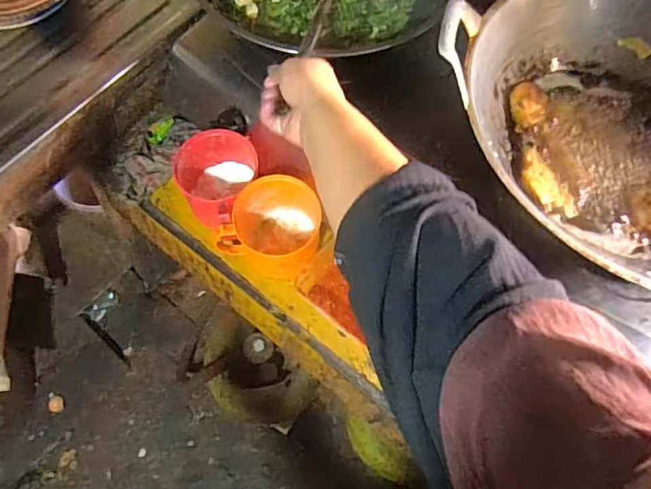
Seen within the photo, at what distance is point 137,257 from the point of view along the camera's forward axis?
4.606 feet

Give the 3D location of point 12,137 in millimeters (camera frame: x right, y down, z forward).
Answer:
(-405, -137, 648)

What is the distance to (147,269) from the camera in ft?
4.623

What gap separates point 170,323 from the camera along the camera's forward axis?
4.629 feet

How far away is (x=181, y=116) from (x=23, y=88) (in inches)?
8.84

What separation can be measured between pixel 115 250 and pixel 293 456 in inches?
26.85

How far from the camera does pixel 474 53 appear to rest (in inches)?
23.02

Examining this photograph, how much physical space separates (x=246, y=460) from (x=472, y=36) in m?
1.014

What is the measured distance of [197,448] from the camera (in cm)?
124.2

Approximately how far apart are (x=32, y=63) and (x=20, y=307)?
2.492 feet

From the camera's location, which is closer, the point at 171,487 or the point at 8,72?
the point at 8,72

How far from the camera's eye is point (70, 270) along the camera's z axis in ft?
4.385

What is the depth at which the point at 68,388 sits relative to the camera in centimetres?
126.1

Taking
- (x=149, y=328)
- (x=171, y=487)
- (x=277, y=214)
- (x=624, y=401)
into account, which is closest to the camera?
(x=624, y=401)

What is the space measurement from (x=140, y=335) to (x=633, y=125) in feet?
3.844

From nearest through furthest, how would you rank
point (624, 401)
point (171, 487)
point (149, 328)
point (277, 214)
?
1. point (624, 401)
2. point (277, 214)
3. point (171, 487)
4. point (149, 328)

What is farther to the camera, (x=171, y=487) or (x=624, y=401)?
(x=171, y=487)

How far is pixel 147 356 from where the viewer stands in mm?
1314

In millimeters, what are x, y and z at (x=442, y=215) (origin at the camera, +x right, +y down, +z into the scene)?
(64, -17, 319)

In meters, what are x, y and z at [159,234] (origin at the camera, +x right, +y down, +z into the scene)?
(-0.256, -0.016, 0.799)

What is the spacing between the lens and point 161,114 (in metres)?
0.825

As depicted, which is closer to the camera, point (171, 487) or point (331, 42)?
point (331, 42)

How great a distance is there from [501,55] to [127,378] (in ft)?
3.579
